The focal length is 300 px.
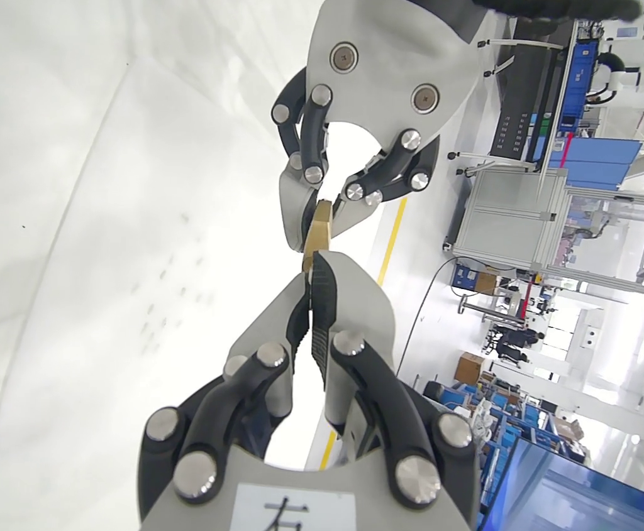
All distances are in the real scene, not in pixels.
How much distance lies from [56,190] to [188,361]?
0.578ft

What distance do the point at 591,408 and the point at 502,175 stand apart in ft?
16.325

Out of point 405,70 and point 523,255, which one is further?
point 523,255

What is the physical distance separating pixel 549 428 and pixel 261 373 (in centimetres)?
635.7

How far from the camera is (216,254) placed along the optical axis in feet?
0.878

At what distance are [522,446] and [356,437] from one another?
2161 millimetres

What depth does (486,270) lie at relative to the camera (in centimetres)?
326.0

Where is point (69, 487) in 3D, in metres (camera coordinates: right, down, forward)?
(-0.205, 0.182, 0.205)

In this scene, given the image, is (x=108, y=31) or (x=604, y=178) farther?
(x=604, y=178)

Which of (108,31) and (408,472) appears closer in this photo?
(408,472)

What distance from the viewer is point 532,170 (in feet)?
8.168

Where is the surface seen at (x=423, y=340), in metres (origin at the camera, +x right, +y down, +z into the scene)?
(1.125, 0.823, 3.331)

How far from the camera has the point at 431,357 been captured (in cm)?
372.1

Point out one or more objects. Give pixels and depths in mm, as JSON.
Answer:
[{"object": "brass lock", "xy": [319, 231], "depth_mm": 141}]

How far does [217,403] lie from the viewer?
68mm

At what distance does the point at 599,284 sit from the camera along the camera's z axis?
2.451 metres

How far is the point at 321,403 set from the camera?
47.9 cm

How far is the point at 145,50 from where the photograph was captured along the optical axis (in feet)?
0.623
